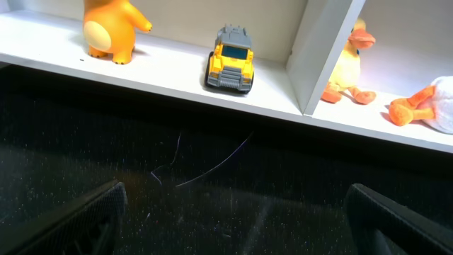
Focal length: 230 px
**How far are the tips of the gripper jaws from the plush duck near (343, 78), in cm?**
33.8

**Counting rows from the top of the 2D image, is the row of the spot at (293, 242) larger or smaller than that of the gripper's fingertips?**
larger

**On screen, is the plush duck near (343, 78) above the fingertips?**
yes

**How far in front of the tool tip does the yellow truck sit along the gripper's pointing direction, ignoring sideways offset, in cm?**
21.7

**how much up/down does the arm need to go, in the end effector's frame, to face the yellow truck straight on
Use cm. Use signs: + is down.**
-0.9

